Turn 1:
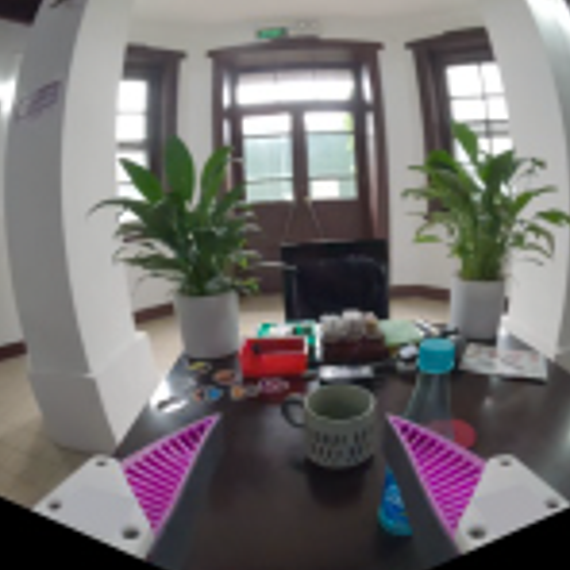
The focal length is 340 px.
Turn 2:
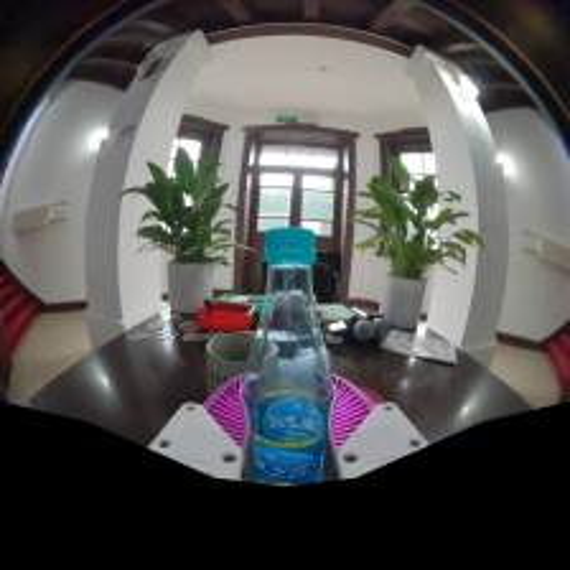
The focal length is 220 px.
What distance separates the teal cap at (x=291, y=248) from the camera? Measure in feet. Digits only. 0.3
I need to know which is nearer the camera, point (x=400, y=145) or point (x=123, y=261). point (x=123, y=261)
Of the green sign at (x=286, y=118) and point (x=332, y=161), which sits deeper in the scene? point (x=332, y=161)
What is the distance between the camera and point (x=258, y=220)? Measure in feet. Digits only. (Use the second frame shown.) 12.3
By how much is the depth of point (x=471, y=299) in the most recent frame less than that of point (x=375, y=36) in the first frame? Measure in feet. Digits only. 6.4
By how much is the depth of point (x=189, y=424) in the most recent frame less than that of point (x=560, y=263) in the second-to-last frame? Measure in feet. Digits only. 3.3
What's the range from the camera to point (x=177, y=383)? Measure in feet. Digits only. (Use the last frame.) 1.0
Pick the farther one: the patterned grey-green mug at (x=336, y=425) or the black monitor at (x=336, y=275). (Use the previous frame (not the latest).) black monitor
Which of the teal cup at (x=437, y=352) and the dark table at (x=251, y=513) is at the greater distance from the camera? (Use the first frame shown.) dark table
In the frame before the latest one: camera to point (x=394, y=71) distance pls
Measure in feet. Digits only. 9.8
